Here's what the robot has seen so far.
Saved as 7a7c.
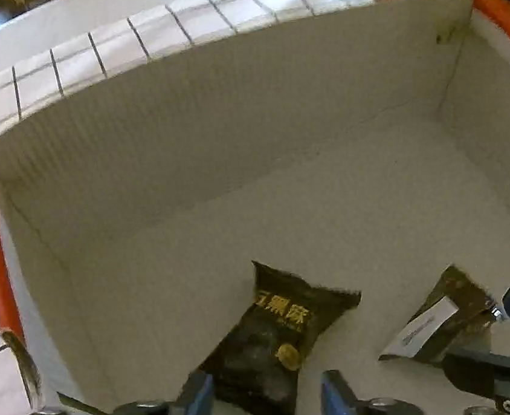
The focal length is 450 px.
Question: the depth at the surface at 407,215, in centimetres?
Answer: Approximately 26.1 cm.

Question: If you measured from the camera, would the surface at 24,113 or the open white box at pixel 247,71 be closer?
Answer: The open white box at pixel 247,71.

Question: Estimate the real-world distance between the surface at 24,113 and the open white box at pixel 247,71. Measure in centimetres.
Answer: Approximately 21.5 cm.

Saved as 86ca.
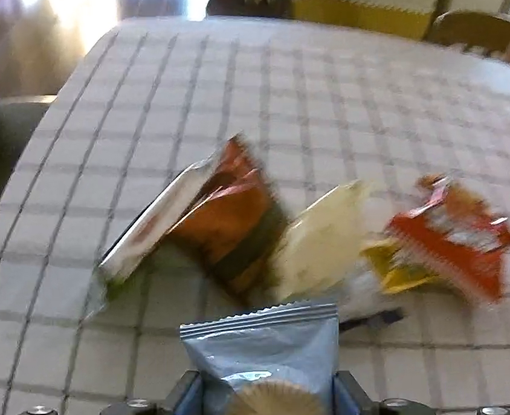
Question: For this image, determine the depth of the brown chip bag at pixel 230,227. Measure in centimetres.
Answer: Approximately 26.1 cm.

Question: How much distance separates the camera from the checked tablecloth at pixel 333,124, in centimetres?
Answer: Approximately 44.3 cm.

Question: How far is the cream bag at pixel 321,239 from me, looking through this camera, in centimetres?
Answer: Approximately 25.3 cm.

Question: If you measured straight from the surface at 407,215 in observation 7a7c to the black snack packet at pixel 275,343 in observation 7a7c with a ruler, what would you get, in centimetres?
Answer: Approximately 12.0 cm.

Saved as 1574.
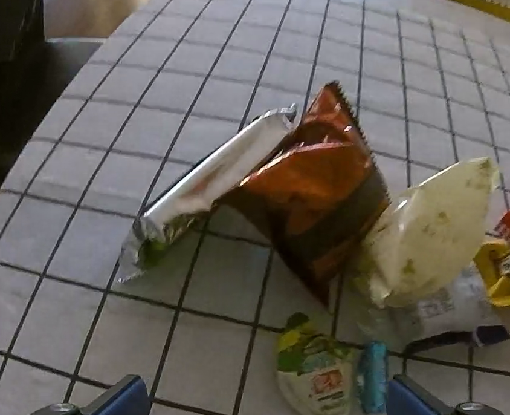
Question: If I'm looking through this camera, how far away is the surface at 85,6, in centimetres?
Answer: Approximately 206.4 cm.

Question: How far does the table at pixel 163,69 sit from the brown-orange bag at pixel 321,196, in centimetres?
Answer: Approximately 20.8 cm.

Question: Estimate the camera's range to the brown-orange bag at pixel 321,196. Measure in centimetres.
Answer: Approximately 19.5 cm.

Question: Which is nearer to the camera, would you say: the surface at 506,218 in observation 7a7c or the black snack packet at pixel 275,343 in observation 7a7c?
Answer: The black snack packet at pixel 275,343 in observation 7a7c.

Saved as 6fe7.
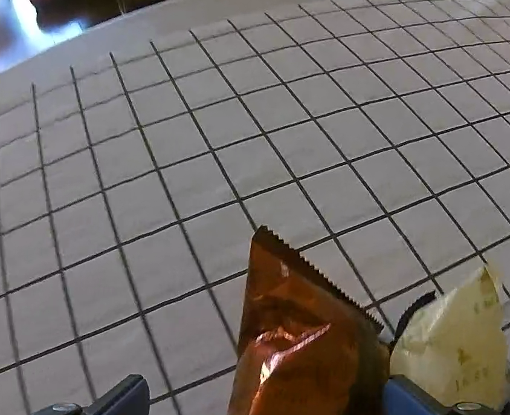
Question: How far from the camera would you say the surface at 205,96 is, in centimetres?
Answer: Approximately 33.9 cm.

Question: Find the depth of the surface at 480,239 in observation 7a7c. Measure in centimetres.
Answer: Approximately 25.2 cm.

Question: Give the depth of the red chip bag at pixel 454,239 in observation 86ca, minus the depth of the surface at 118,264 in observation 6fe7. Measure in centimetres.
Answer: 5.5 cm.

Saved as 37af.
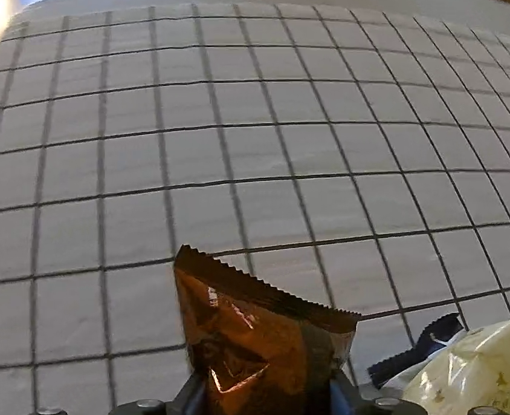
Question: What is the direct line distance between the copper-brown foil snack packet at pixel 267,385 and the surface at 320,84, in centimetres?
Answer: Approximately 26.4 cm.

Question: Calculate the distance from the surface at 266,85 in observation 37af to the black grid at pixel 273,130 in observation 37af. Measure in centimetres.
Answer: Approximately 4.8 cm.

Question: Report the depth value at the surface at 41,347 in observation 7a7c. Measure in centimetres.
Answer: Approximately 14.1 cm.

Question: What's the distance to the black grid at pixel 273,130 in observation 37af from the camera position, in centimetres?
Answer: Approximately 29.8 cm.

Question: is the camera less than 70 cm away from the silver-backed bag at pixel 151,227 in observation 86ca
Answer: Yep.

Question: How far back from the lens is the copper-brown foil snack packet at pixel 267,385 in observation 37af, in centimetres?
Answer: Approximately 12.1 cm.

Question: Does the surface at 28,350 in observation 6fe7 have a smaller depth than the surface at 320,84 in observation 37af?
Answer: Yep.

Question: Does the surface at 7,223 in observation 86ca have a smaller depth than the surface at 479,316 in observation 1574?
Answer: Nope.

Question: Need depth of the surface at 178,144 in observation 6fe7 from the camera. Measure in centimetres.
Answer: Approximately 30.8 cm.

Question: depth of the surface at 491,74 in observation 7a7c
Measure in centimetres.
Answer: Approximately 23.5 cm.

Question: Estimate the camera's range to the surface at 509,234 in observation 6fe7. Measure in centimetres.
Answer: Approximately 25.6 cm.

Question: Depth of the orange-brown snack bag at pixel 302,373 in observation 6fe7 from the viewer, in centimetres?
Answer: Approximately 14.7 cm.

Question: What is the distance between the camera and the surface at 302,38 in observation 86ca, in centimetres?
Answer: Approximately 57.7 cm.

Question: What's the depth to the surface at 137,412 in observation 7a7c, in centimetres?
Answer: Approximately 9.1 cm.

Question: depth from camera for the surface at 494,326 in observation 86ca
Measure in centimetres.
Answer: Approximately 29.7 cm.

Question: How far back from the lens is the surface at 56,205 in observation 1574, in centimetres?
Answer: Approximately 25.1 cm.

